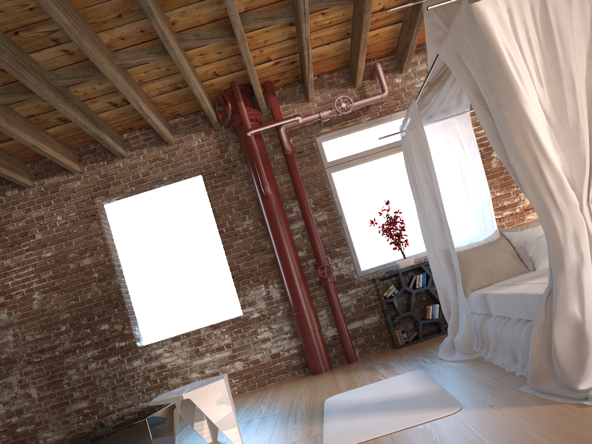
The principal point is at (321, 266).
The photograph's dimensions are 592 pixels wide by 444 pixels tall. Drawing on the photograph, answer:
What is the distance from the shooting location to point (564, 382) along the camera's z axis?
8.32ft

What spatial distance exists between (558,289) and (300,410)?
92.0 inches

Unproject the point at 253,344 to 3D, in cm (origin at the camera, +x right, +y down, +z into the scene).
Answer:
(-79, 92, 599)

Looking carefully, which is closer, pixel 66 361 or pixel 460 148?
pixel 460 148

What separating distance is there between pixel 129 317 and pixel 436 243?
3712mm

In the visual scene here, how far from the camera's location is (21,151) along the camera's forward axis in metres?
5.76

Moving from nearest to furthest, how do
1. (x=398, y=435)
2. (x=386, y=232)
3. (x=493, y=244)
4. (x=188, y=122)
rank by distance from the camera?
1. (x=398, y=435)
2. (x=493, y=244)
3. (x=386, y=232)
4. (x=188, y=122)

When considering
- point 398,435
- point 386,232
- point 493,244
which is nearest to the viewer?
point 398,435

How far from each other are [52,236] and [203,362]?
2.34 metres

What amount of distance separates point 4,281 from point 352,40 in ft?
15.9

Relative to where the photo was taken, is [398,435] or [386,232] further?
[386,232]

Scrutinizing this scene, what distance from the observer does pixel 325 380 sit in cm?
518

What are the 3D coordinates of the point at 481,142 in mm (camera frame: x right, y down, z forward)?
(1912, -1483, 6117)

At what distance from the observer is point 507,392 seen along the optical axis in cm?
292

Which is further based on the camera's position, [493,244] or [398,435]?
[493,244]

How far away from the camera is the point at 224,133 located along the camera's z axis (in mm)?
6121

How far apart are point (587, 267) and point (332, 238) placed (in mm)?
3773

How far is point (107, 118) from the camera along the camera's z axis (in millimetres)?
5638

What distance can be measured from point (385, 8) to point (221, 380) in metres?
4.00

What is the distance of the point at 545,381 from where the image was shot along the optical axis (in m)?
2.71

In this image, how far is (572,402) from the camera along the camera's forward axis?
2426 millimetres

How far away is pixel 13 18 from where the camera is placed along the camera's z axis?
3.79 meters

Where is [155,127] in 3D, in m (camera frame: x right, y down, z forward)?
(-1.82, -1.51, 5.57)
